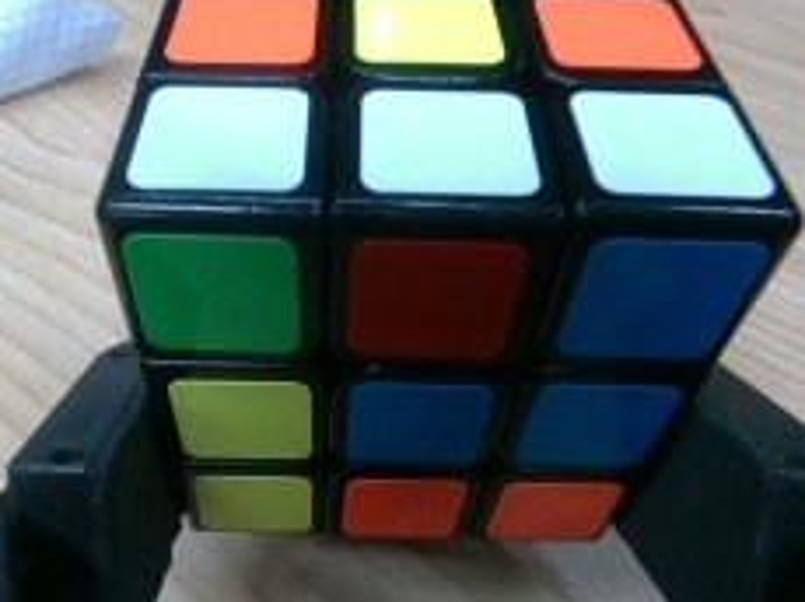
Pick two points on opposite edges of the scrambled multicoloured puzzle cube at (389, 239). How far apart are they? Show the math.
Physical size ≈ 5.3 cm
Endpoints: (103, 239), (792, 239)
Size in pixels = 792 - 103 = 689 px
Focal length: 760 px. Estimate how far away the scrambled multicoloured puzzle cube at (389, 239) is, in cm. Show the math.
Distance from the camera = focal length · physical size / size in pixels = 760 · 5.3 / 689 = 5.8 cm
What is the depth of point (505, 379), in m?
0.071
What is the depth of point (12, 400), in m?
0.140
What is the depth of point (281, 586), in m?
0.118
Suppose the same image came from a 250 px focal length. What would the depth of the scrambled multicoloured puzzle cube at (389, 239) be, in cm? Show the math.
Distance from the camera = focal length · physical size / size in pixels = 250 · 5.3 / 689 = 1.9 cm
